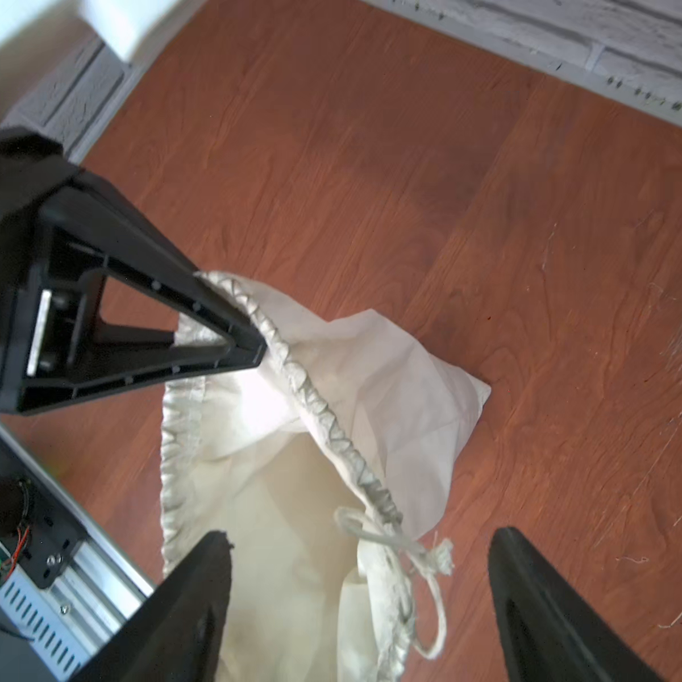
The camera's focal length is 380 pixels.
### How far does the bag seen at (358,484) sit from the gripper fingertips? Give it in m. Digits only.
0.032

